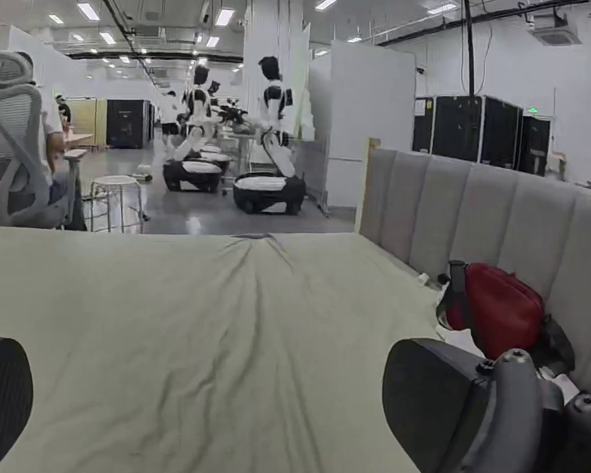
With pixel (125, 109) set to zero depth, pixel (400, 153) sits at -486.4 cm.
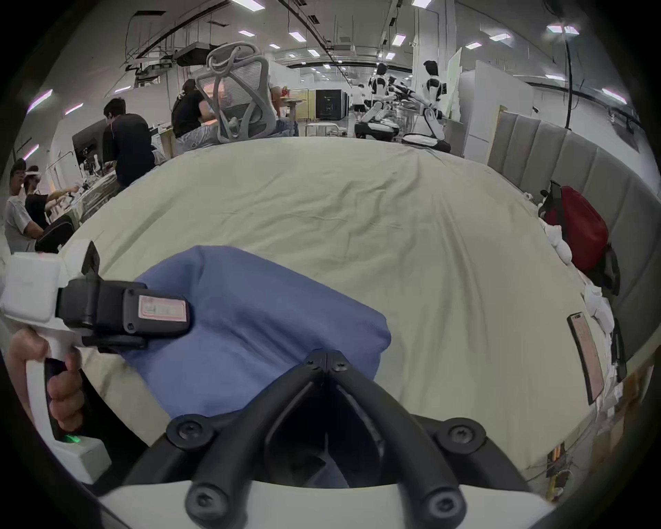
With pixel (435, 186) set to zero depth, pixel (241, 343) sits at -27.6 cm.
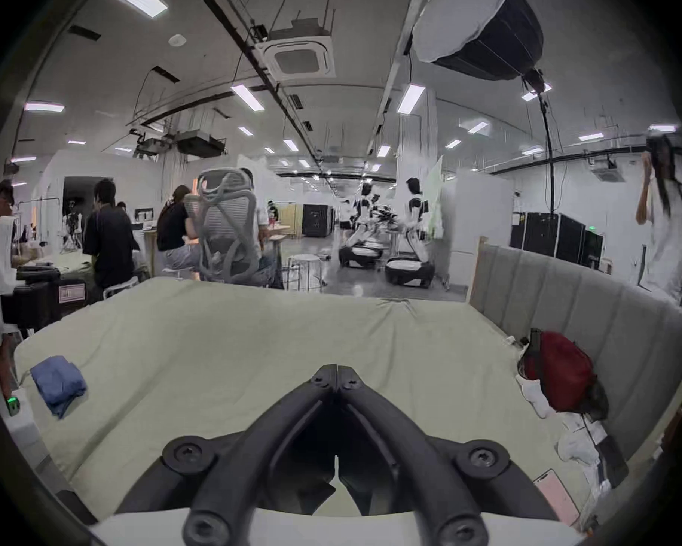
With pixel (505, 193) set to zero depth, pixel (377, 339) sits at -168.4 cm.
